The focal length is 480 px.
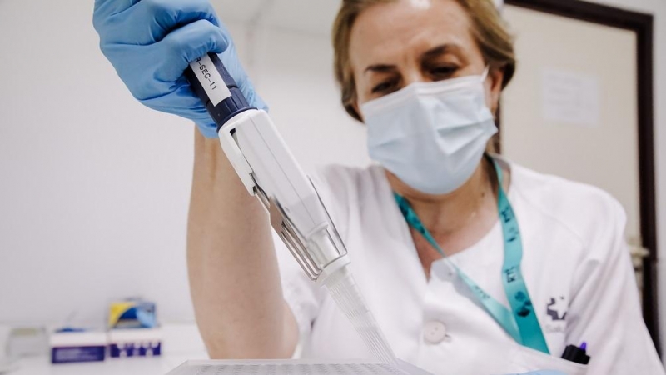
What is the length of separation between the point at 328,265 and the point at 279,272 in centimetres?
24

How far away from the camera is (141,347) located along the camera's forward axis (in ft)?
2.12

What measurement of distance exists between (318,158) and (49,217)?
1.33 ft

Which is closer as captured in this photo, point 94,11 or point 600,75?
point 94,11

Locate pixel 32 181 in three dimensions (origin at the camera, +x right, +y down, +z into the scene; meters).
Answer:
(-0.35, -0.01, 0.56)

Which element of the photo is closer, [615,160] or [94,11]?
[94,11]

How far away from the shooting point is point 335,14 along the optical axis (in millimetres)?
886

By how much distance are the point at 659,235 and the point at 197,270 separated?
62.7 inches

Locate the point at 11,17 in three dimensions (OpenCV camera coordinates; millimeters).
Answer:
(-360, -189, 535)

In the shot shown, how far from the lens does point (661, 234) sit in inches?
61.6

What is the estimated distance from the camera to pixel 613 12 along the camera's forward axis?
1.59m

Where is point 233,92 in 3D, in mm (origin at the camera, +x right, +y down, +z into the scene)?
(-72, -69, 347)

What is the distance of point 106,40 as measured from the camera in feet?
1.30

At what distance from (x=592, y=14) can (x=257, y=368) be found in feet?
5.37

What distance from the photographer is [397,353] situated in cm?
64

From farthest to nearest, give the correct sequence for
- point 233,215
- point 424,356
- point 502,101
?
1. point 502,101
2. point 424,356
3. point 233,215

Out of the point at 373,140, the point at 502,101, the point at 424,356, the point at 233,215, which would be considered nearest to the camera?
the point at 233,215

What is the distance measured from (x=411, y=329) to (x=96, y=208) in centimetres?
45

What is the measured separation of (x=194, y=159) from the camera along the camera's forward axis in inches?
20.9

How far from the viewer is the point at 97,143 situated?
1.94 ft

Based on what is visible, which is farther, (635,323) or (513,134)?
(513,134)

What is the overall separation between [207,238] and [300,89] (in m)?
0.40

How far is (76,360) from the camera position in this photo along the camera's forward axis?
0.60 m
